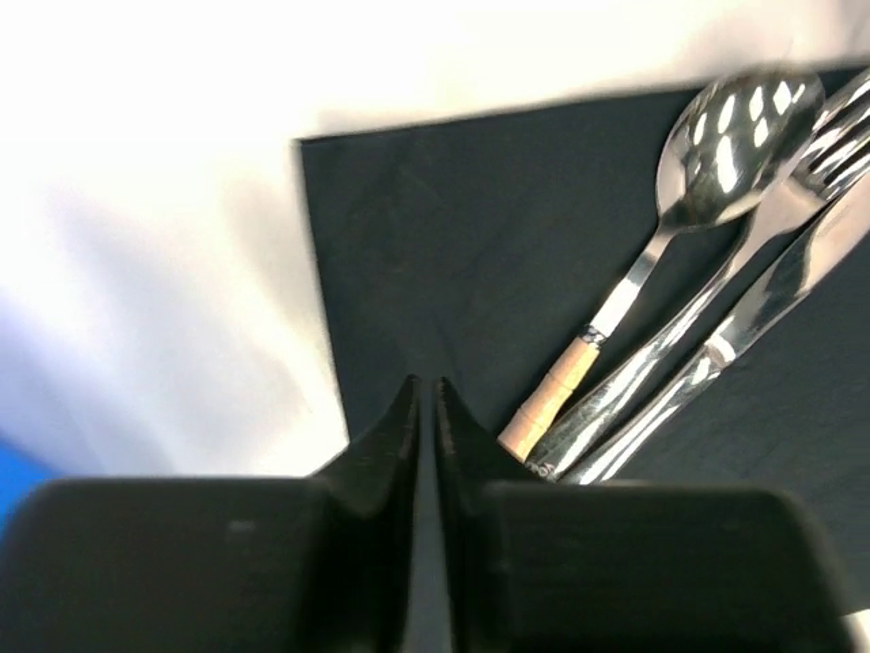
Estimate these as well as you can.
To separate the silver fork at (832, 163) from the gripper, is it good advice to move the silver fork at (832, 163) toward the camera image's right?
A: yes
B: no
A
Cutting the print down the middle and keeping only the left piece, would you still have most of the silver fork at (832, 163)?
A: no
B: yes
A
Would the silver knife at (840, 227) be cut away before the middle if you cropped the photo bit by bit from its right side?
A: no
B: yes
B
